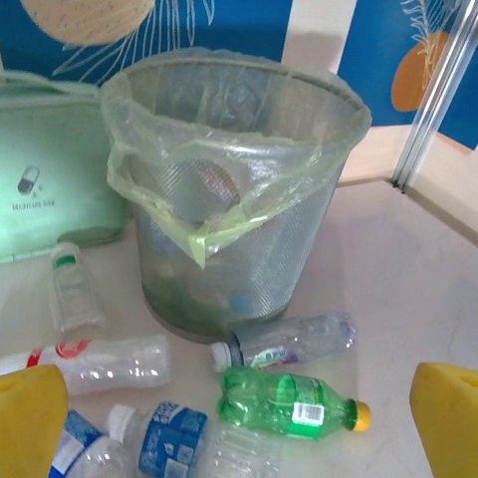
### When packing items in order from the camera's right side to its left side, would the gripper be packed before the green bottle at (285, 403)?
no

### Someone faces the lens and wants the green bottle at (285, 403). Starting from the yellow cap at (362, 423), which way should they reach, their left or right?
right

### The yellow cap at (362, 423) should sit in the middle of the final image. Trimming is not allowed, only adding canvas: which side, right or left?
right

